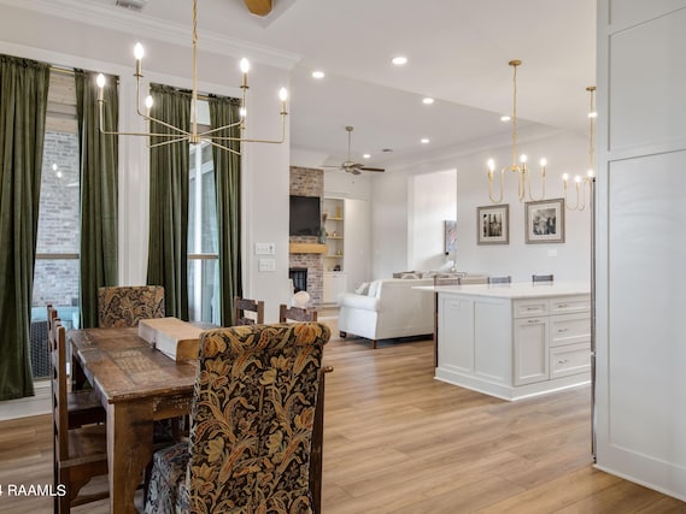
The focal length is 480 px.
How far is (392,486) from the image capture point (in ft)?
8.15

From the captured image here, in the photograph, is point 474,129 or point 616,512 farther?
point 474,129

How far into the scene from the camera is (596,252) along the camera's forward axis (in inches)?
108

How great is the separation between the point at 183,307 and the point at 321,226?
626cm

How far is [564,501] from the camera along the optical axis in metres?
2.34

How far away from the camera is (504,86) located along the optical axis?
531 centimetres

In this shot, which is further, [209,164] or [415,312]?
[415,312]

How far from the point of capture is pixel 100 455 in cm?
181

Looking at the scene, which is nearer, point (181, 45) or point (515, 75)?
point (181, 45)

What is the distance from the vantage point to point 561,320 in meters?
4.32

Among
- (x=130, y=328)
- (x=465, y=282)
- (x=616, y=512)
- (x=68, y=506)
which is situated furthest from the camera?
(x=465, y=282)

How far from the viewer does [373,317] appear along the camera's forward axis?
6198 millimetres

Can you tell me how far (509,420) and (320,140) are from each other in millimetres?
6548

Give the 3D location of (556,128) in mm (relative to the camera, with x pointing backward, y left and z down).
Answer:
(-7553, -3371, -2038)

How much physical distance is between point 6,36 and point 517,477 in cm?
441

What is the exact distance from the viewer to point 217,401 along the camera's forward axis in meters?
1.37

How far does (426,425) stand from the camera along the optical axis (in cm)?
340

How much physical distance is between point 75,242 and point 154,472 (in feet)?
8.50

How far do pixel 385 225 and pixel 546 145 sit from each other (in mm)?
4132

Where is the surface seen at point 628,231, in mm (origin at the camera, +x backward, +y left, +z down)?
(-2570, -1537, -136)

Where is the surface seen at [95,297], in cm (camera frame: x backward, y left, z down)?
(-371, 191, 32)

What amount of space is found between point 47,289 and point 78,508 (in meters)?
1.93

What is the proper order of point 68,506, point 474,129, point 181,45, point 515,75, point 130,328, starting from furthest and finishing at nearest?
point 474,129 → point 515,75 → point 181,45 → point 130,328 → point 68,506
